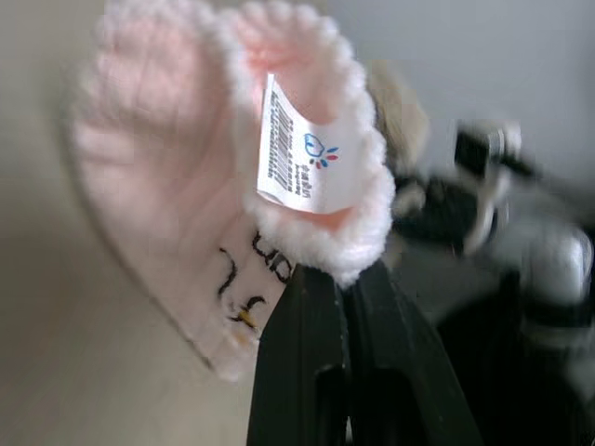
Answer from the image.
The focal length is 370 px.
Prompt: If I'm looking through this camera, how far away is point [429, 342]?
Response: 6.4 centimetres

Prompt: If I'm looking through this camera, how far away is point [495, 194]?
Response: 31.9 centimetres

Prompt: If I'm looking through this camera, how far away is point [580, 267]?
Response: 34.4 centimetres

Prompt: If I'm looking through this camera, how far away is point [153, 26]?
Response: 14.4 centimetres

Prompt: If I'm looking through this camera, how far away is point [403, 113]?
Response: 47.8 centimetres

Prompt: If I'm looking through this camera, how far away is point [93, 131]?
Response: 17.6 centimetres

Prompt: Point [387, 105] is how far from the camera?
Response: 45.1 centimetres

